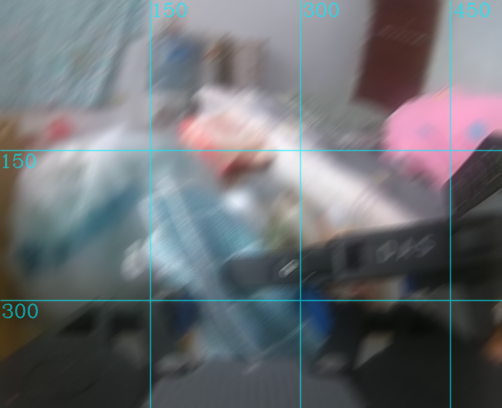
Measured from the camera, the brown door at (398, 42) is 83.2 in away.
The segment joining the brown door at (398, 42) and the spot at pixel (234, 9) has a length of 67.2 in.
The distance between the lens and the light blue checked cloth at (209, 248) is 5.3 in.
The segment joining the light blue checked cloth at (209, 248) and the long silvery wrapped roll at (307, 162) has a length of 12.6 in.
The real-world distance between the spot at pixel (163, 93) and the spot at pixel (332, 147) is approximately 53.0 in.
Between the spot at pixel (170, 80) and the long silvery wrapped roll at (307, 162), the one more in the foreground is the long silvery wrapped roll at (307, 162).
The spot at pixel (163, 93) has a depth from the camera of 60.4 in.
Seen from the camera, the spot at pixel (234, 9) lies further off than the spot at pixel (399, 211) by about 49.2 in.
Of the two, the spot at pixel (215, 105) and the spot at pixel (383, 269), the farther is the spot at pixel (215, 105).
